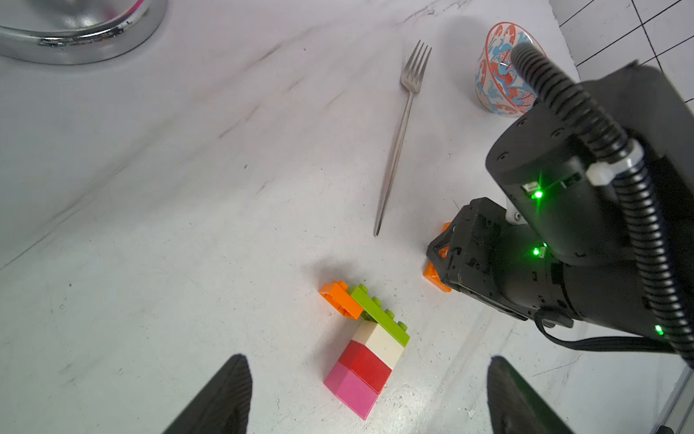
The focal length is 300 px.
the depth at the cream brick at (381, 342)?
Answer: 24.5 cm
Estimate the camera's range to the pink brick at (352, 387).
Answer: 23.1 cm
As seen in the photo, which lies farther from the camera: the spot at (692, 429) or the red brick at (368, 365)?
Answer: the spot at (692, 429)
